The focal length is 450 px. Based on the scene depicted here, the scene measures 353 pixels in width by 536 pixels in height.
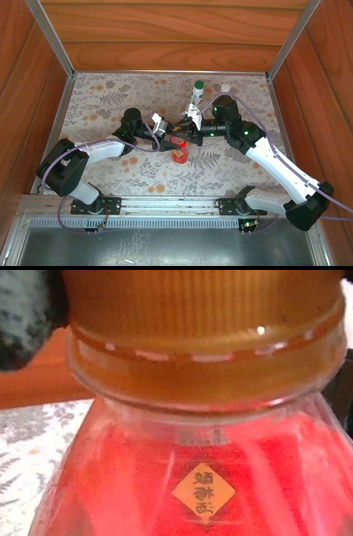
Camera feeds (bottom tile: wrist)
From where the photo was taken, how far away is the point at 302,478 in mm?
60

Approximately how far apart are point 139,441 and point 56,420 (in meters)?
0.562

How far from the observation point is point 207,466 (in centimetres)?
6.1

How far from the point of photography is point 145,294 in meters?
0.052

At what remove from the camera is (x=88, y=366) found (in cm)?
6.3

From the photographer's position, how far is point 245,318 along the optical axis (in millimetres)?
53

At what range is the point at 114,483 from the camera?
2.53 inches

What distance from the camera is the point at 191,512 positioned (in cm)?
6.1

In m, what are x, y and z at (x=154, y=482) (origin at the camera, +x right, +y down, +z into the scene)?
(-0.003, 0.010, 0.062)

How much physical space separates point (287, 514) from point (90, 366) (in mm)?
33

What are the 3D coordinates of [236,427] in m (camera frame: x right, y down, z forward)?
(0.008, 0.003, 0.061)

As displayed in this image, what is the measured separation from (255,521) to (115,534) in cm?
1.9

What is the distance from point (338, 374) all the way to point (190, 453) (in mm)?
334

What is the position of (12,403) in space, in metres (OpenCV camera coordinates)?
(-0.240, -0.001, 0.680)

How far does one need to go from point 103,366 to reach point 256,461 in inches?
0.94

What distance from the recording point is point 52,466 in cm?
51.7

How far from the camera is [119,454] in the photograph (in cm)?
6.4
